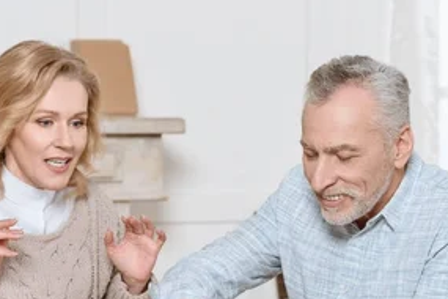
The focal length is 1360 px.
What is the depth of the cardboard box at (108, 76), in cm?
412.1
